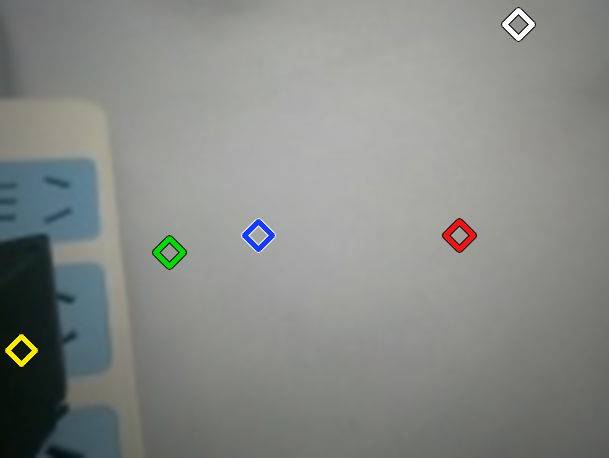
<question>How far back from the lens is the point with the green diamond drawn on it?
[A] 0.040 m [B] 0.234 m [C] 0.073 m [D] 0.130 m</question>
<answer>B</answer>
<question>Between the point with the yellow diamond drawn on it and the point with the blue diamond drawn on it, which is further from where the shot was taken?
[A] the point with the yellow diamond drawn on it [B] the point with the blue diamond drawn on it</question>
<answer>B</answer>
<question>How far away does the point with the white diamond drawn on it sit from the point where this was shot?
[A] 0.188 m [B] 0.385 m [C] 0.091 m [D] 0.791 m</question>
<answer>B</answer>
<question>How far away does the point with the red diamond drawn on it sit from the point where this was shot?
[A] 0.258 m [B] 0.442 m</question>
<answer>A</answer>
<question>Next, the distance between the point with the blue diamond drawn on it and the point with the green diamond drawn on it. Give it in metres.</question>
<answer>0.030 m</answer>
